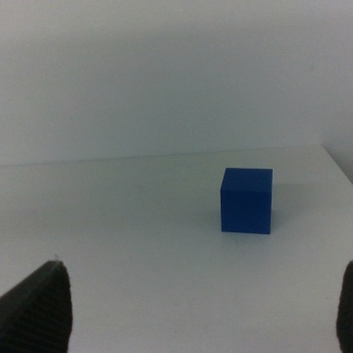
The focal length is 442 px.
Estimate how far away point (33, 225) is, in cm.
50.8
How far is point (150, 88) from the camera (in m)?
0.612
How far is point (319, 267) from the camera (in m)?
0.404
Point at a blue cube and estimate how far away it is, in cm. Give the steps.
Position in the image: (247, 200)
Opposite edges: (245, 232), (247, 168)
Apparent size = √((247 − 245)² + (232 − 168)²) = 64 px
True size ≈ 6.8 cm
Depth = focal length × true size / apparent size = 442 × 6.8 / 64 = 47.0 cm
